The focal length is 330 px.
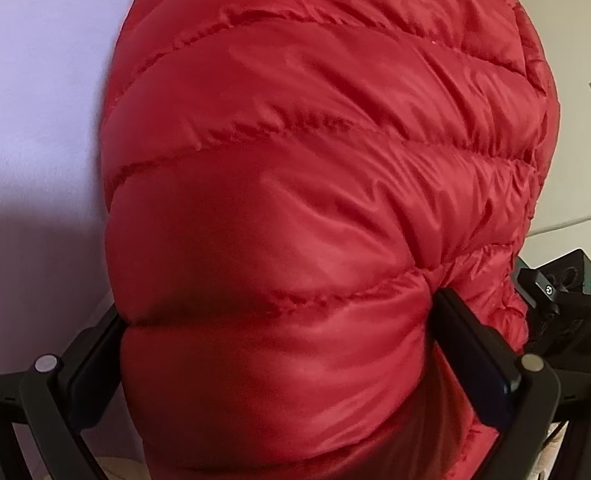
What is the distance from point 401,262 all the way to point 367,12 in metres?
0.068

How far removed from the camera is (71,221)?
114 mm

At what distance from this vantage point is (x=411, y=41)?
0.077m

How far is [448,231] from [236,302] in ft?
0.197

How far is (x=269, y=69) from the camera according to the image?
0.233 feet

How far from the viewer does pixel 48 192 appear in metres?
0.108

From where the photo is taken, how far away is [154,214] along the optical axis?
7.7cm

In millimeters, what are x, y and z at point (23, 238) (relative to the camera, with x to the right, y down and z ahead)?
(-103, 2, 97)

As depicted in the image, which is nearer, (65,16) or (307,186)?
(307,186)

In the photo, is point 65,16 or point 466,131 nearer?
point 466,131

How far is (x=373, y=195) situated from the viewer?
74mm

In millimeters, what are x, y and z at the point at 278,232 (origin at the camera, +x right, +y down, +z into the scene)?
(-3, -1, 68)

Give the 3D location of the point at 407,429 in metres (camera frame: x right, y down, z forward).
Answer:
(0.033, 0.058, 0.086)

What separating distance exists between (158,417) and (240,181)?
0.068m

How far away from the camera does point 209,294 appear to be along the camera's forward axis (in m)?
0.070

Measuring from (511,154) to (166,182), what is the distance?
112 millimetres

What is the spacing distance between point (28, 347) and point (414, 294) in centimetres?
13.2

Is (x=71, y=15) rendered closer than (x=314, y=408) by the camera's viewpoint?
No

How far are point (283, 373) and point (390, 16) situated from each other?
0.312 feet

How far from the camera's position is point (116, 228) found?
0.088 m

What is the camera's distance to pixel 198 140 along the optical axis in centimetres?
7.3
